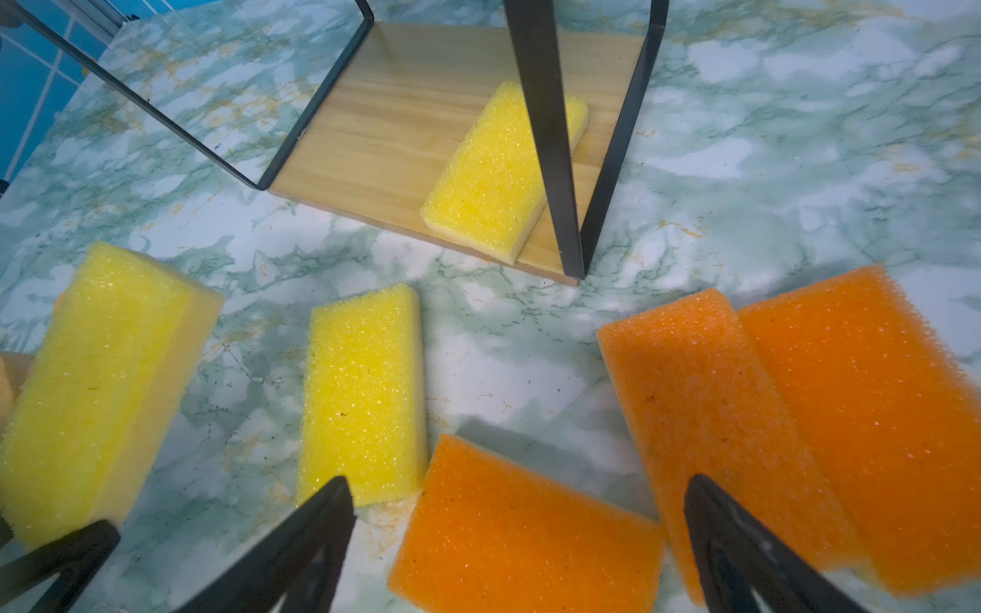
Exceeds 0.03 metres in width: the bright yellow rectangular sponge located at (366, 384)?
Yes

Which of the orange rectangular foam sponge located at (884, 405) and the bright yellow rectangular sponge located at (366, 384) is the camera farther from?
The bright yellow rectangular sponge

Please determine how far apart the bright yellow rectangular sponge located at (366, 384) and the orange rectangular foam sponge located at (884, 405) are.
0.253 metres

